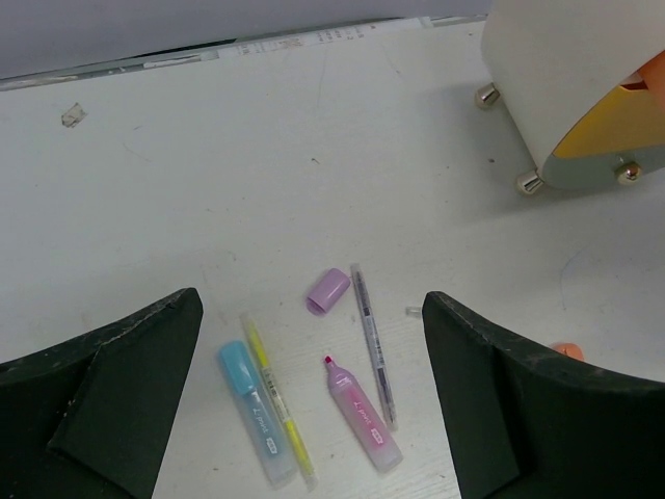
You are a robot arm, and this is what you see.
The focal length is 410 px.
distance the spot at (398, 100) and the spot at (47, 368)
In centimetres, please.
Roughly 48.8 cm.
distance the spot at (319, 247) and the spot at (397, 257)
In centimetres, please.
Roughly 7.9 cm.
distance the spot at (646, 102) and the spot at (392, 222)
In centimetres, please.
Roughly 22.8 cm.
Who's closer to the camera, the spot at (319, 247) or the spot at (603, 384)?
The spot at (603, 384).
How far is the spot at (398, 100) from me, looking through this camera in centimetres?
Roughly 49.5 cm.
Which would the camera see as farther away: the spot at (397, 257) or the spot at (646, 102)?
The spot at (397, 257).
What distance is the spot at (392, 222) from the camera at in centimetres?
Roughly 42.8 cm.
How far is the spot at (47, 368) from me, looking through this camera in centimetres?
Roughly 7.6 cm.
